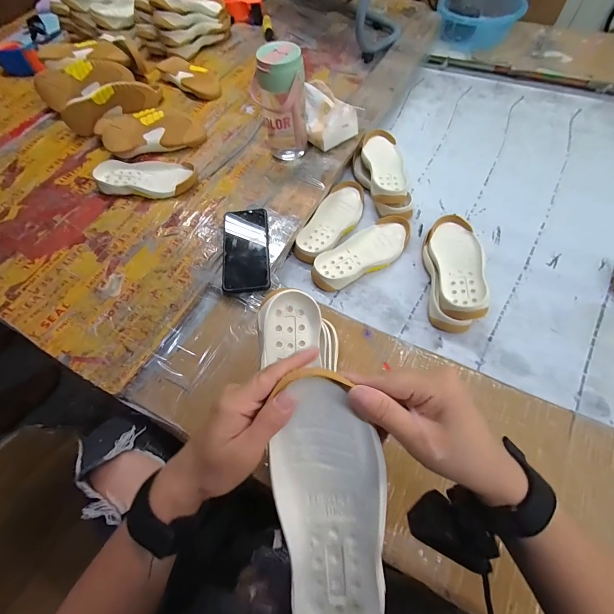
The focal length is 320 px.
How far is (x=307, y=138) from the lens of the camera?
26.72 inches

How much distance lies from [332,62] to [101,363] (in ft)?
3.093

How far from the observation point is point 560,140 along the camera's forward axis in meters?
0.727

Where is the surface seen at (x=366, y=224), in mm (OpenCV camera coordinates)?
(121, -167, 653)

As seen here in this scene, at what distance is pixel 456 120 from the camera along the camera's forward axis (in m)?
0.793

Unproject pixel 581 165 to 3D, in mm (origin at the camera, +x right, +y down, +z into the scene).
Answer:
(587, -301, 686)

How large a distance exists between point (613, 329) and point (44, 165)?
45.95 inches

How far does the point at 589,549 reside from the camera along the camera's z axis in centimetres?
35.3

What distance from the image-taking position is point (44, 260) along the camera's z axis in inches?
23.32

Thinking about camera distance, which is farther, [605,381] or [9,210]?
[9,210]

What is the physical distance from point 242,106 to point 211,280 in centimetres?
52.4

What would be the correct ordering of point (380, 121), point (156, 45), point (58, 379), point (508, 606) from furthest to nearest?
point (58, 379), point (156, 45), point (380, 121), point (508, 606)

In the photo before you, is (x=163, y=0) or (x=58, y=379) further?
(x=58, y=379)

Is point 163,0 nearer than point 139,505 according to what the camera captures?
No

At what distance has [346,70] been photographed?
2.834 feet

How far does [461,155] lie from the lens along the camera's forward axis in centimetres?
73.2

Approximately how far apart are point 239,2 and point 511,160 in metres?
0.986

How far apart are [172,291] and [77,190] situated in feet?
1.200

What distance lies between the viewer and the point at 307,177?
64.2 cm

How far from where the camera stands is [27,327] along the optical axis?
20.74 inches

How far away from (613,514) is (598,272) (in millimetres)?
387

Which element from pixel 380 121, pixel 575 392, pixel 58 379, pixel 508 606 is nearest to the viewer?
pixel 508 606

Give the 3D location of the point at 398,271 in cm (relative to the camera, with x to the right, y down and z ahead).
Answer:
(16.8, -6.6, 59.0)
